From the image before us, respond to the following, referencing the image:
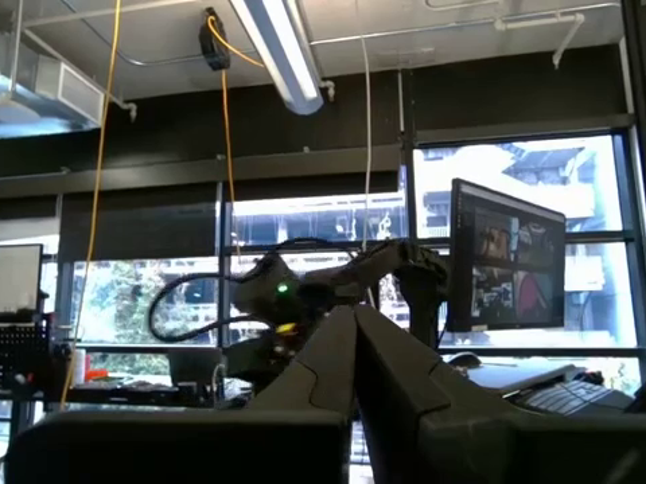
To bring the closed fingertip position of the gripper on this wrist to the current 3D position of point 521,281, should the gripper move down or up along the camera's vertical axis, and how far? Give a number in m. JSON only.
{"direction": "down", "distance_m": 0.085}

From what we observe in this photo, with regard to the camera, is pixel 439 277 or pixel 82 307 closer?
pixel 439 277

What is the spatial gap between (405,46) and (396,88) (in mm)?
295

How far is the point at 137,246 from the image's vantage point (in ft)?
10.765

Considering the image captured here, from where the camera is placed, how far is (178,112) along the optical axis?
3372 millimetres

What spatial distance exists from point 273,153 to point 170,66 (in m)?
0.972

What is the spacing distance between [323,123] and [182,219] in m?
1.282

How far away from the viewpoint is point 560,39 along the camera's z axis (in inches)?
115.72

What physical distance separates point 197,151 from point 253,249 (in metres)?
0.880

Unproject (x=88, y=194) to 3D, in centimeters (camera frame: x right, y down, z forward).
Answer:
(-185.1, -37.6, 335.9)

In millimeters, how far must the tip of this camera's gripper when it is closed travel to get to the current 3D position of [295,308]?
383

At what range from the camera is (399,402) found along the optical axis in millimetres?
68

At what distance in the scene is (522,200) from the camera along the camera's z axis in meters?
1.186

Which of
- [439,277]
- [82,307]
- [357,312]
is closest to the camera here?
[357,312]

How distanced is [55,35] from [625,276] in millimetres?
4054

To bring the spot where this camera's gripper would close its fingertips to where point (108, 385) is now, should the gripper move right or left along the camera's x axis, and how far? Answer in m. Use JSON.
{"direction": "left", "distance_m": 1.003}

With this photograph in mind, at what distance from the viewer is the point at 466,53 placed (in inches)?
119.82

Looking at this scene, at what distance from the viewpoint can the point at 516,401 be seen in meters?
1.012

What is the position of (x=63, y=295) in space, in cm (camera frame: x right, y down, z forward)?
(-199.6, 40.9, 326.5)

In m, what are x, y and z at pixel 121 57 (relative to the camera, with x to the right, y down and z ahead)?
(-1.415, -1.298, 3.006)

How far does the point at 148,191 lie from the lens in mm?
3329

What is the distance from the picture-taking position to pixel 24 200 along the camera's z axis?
11.194 feet

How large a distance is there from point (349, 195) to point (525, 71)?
1.490m

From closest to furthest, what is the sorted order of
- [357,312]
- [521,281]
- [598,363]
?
[357,312] < [521,281] < [598,363]

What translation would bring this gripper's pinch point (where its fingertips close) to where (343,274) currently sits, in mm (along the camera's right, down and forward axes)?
(20, 23, 457)

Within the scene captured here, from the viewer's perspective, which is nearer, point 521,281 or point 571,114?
point 521,281
